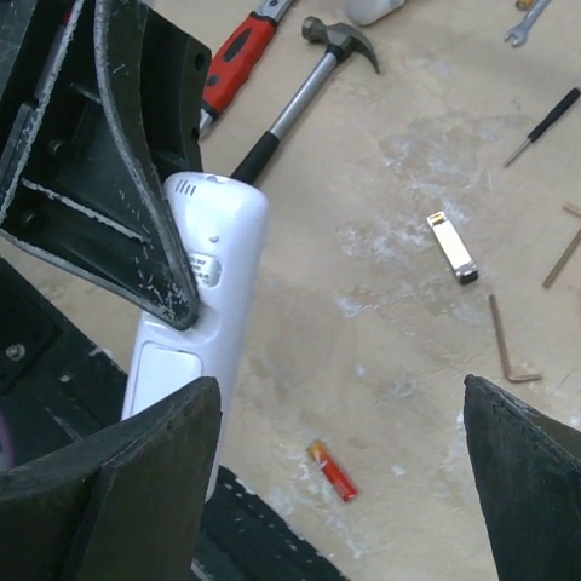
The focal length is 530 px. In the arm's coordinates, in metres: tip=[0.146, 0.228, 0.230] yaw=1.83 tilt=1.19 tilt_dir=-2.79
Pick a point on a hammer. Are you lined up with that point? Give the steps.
Hammer: pixel (303, 91)
Where the gripper would land if it went straight down: (419, 452)
Offset right in the image ~ -0.079 m
Offset up in the image ~ 0.288 m
Image right, in the arm's axes = (cos(yaw), sin(yaw)) = (cos(1.83), sin(1.83)) = (-0.256, 0.967)
Image up, in the arm's axes = (-sin(yaw), cos(yaw)) = (-0.967, -0.256)
Move = offset right * image right + offset up * image up = -0.079 * (-0.256, 0.967) + 0.288 * (-0.967, -0.256) = (-0.258, -0.150) m
Target = tip + move = (0.146, 0.228) + (-0.258, -0.150) = (-0.112, 0.078) m
Distance to move = sqrt((-0.258)**2 + (-0.150)**2) = 0.298 m
Lined up (within 0.02 m)? 0.298 >= 0.02, so no
